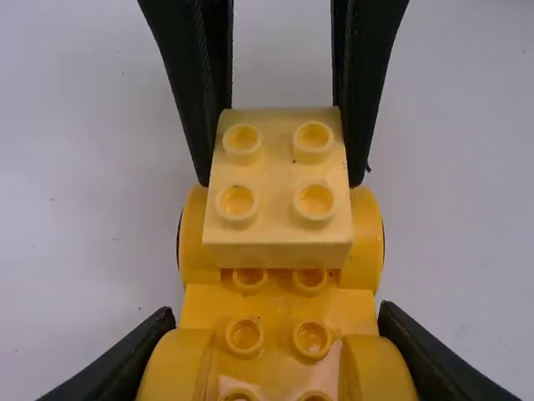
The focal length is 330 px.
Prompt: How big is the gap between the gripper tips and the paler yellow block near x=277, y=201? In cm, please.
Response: 4.0

